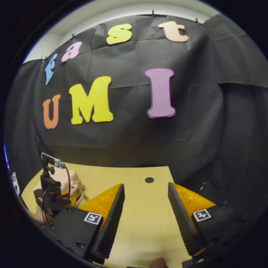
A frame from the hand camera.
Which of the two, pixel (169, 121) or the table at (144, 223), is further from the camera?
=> pixel (169, 121)
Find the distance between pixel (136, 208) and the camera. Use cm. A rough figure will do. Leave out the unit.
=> 46
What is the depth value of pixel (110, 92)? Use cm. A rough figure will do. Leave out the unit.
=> 69
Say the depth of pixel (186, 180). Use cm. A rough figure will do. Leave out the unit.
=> 82
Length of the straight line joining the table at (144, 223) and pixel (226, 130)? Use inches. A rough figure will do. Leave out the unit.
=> 31
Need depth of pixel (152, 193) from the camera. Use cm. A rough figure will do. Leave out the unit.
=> 56
